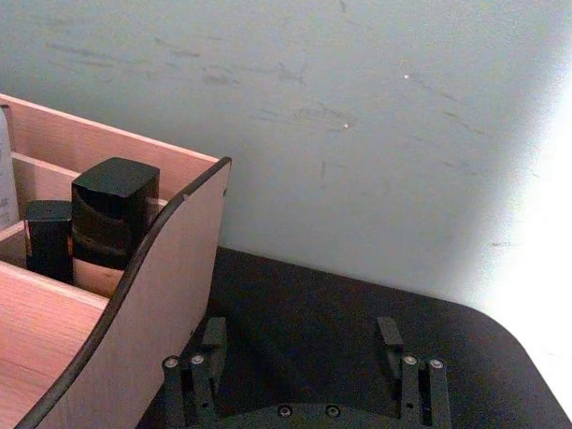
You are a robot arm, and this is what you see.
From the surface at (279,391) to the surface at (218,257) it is 16 centimetres.
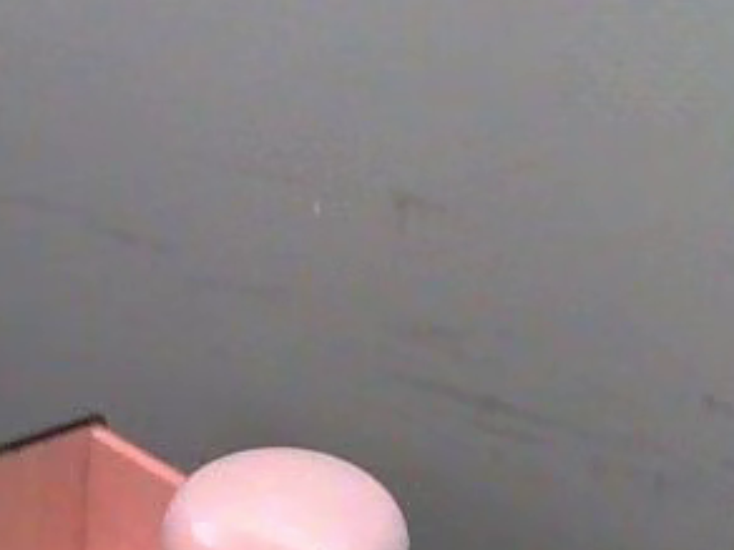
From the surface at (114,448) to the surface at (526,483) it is 14 centimetres.
